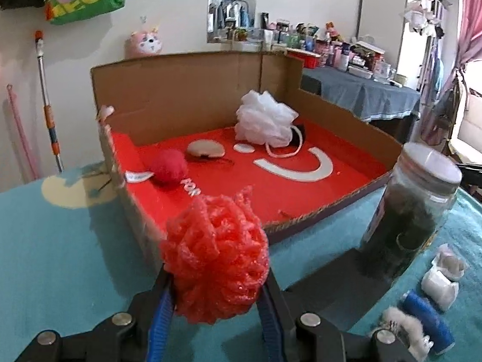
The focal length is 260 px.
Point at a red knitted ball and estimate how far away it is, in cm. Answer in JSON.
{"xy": [215, 246], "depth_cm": 9.6}
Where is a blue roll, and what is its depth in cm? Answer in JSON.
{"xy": [416, 306], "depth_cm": 17.1}
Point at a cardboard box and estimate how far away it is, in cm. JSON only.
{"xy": [175, 95], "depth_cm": 36.9}
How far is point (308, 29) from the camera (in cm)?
121.7
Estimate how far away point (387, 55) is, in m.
1.374
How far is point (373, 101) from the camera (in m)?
0.996
